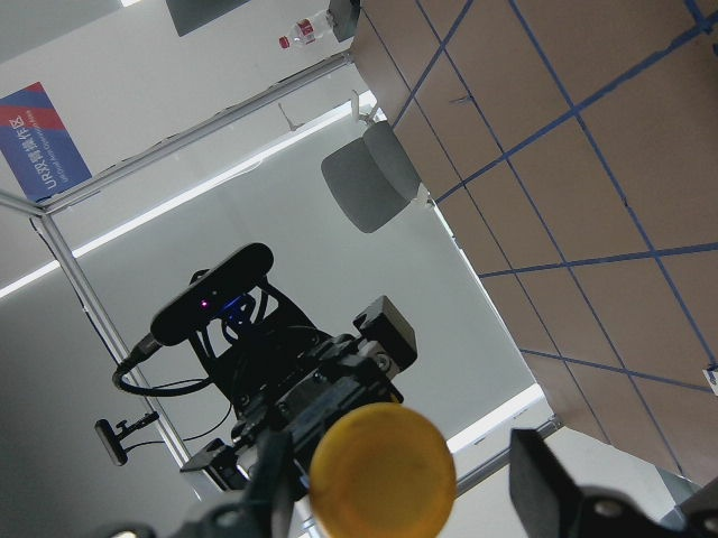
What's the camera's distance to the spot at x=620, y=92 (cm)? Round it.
About 66cm from the camera.
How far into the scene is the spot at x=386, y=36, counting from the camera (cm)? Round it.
About 114cm from the camera.
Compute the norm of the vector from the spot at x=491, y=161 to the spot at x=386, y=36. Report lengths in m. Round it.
Looks like 0.37m.
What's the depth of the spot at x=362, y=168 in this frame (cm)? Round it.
That's 242cm.
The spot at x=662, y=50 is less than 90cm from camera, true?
yes
